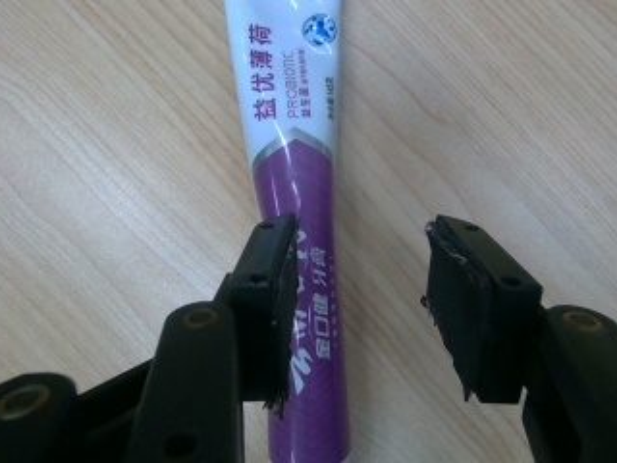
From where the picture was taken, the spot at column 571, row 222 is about 16.5 centimeters away.
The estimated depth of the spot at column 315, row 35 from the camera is 15.4 centimeters.
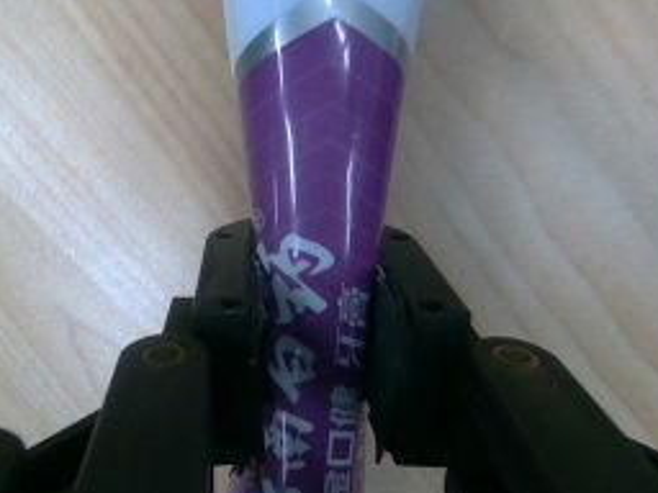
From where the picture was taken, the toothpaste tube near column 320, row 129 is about 7.0 centimeters away.
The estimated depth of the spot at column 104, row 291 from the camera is 13.7 centimeters.
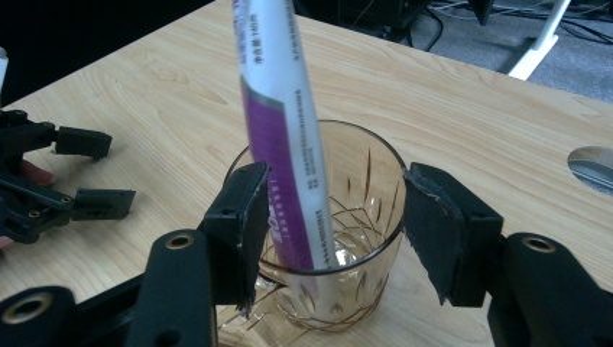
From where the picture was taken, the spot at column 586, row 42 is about 134.1 centimeters away.
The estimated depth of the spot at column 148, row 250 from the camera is 23.2 centimeters.
